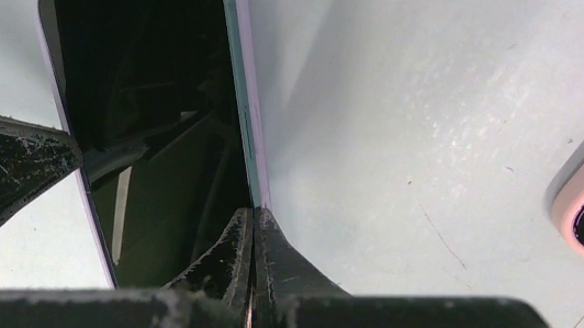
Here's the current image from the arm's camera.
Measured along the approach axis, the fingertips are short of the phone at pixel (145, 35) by 0.040 metres.
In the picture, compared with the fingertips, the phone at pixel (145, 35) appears higher.
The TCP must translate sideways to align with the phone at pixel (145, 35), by 0.035 metres left.
